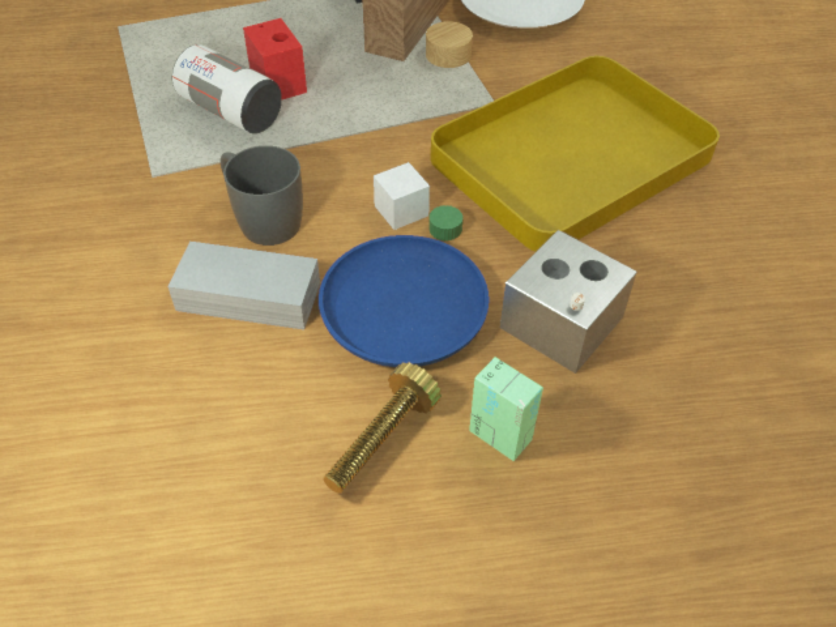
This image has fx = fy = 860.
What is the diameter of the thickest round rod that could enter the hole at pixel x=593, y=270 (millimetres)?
About 27 millimeters
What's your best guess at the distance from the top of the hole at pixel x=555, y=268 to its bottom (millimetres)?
About 16 millimeters
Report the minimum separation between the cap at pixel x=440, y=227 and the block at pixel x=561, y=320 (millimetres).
About 106 millimeters
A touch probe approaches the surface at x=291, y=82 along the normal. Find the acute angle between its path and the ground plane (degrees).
About 0 deg
